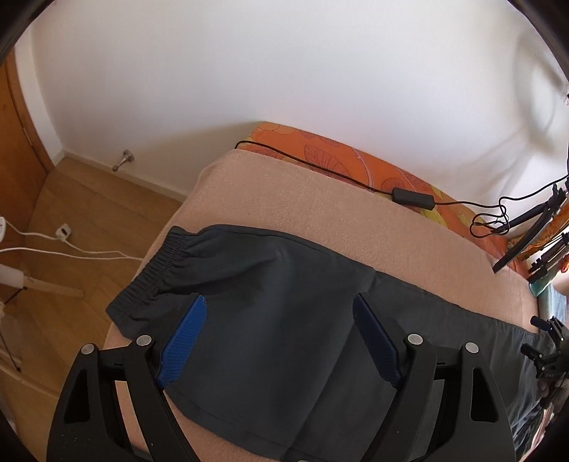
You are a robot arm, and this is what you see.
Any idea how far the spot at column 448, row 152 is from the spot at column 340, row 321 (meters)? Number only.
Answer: 0.334
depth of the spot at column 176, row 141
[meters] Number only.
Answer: 0.455
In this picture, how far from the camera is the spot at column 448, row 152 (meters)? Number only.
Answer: 0.277
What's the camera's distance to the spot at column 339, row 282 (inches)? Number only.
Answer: 7.1
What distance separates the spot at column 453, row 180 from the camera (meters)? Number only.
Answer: 0.307
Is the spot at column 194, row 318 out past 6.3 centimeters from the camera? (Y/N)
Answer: Y
